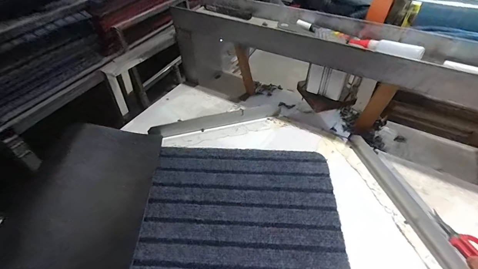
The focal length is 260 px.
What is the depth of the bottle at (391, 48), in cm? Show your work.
Endpoints: (349, 40), (423, 53)
Real size ≈ 14.1 cm
Size in the image = √((423 - 349)² + (53 - 40)²) = 75 px
Depth = focal length · real size / size in the image = 260 · 14.1 / 75 = 48.9 cm
